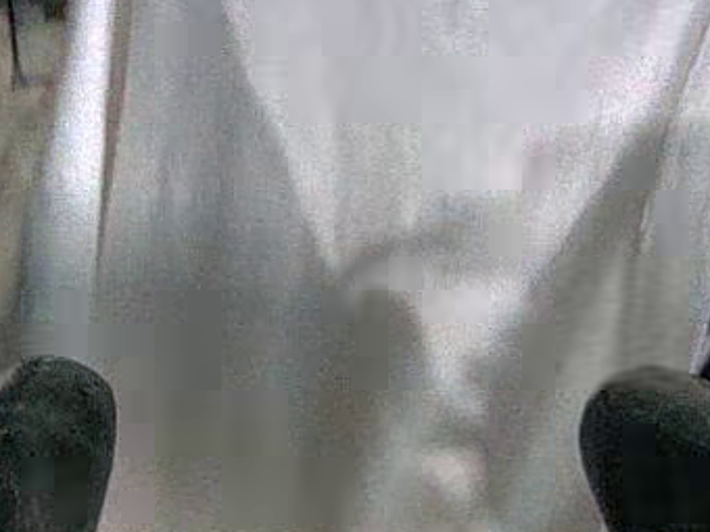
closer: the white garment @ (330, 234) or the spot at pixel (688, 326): spot at pixel (688, 326)
